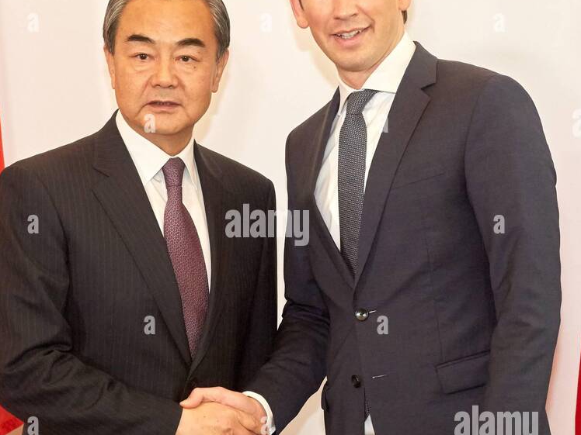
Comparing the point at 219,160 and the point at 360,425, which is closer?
the point at 360,425

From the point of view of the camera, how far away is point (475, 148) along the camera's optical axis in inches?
90.8

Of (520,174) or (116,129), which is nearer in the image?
(520,174)

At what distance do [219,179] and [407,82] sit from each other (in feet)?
2.16

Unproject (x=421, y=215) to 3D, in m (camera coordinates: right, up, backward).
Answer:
(0.33, 0.00, -2.35)

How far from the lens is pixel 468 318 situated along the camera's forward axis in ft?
7.64

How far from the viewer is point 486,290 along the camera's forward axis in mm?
2359

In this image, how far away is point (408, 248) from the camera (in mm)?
2355

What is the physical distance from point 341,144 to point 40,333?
3.10 ft

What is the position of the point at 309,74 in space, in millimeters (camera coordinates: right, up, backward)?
(78, 596, -3928)

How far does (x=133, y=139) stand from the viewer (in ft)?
8.78

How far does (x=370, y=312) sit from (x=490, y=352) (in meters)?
0.31

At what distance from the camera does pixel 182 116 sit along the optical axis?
2638mm

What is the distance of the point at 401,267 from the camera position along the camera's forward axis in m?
2.36

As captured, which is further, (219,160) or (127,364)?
(219,160)

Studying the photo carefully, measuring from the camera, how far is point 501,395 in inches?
84.4

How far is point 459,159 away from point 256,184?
2.63 feet

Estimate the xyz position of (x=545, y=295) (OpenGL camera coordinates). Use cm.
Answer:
(59, -18, -219)

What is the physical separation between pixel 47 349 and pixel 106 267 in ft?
0.86

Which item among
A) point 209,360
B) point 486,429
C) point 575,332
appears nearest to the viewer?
point 486,429

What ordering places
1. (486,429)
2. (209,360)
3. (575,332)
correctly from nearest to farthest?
(486,429) → (209,360) → (575,332)

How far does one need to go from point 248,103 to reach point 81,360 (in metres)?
1.73

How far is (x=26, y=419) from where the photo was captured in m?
2.47
